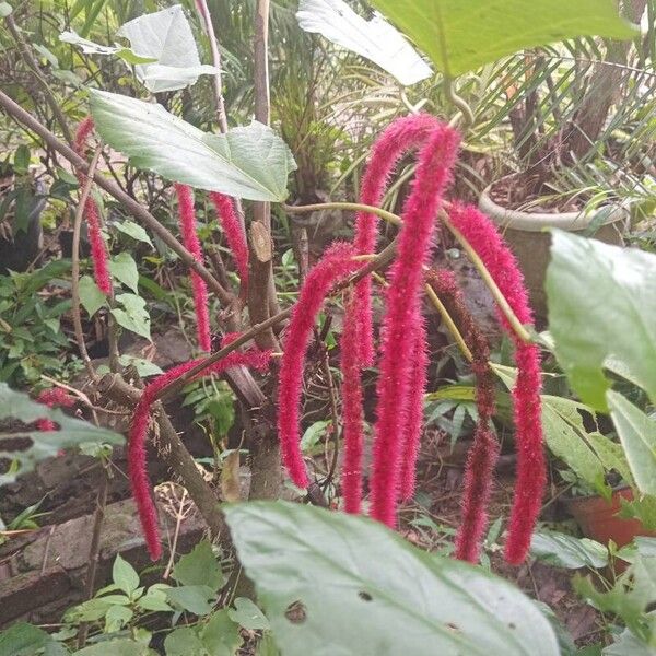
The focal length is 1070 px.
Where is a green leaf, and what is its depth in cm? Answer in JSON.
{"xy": [375, 590], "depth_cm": 60.9}
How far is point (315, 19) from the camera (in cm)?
76.8
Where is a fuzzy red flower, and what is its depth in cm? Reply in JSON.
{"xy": [407, 308], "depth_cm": 66.5}
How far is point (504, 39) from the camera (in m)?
0.66
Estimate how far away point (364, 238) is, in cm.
77.2
